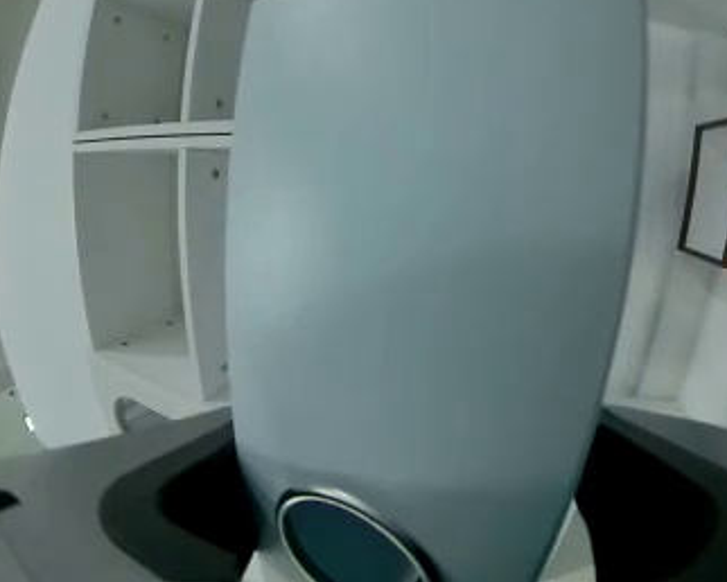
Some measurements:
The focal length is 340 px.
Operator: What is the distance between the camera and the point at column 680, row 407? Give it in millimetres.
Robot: Close to 476 millimetres.
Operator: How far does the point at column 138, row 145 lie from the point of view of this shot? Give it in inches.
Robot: Somewhere near 17.9 inches.
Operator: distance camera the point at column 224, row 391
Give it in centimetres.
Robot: Estimated at 58.4 centimetres.
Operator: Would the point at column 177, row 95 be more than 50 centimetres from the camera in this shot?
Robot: Yes.
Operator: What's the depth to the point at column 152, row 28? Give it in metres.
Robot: Around 0.547 metres.
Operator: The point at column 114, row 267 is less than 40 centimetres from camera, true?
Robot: No.
